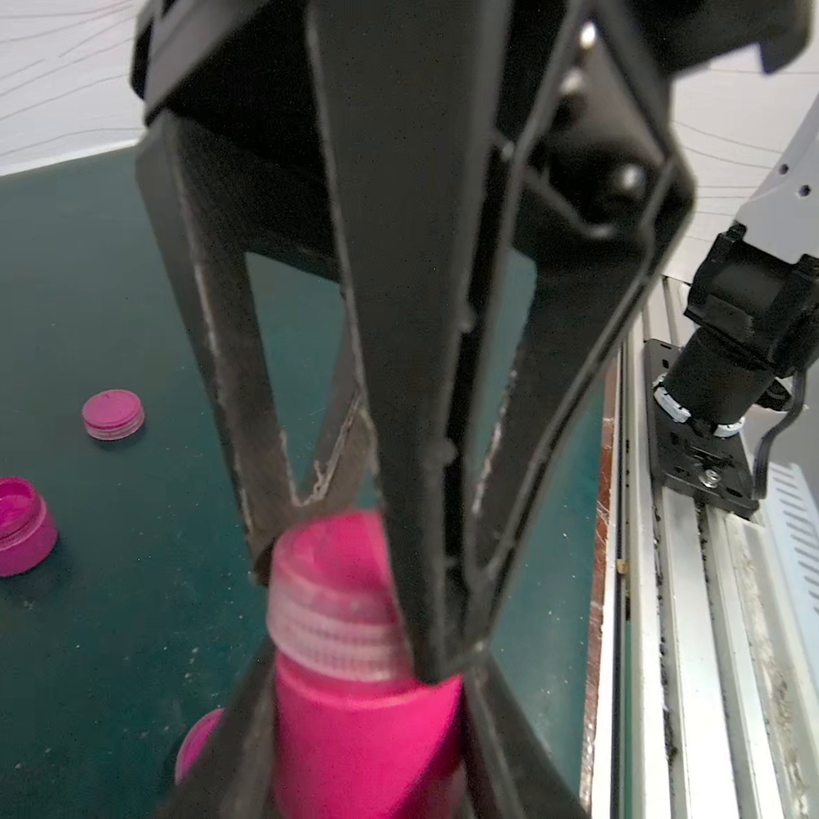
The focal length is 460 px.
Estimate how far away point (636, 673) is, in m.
0.236
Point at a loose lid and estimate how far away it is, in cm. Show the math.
Pixel: (110, 414)
Edge pixels: (107, 390), (120, 440)
Span in pixels = sqrt((120 - 107)^2 + (440 - 390)^2) = 52 px
Physical span: about 3.5 cm
Distance from the camera = focal length * physical span / span in pixels = 460 * 3.5 / 52 = 31.0 cm
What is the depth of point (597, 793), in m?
0.196
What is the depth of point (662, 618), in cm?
26.6
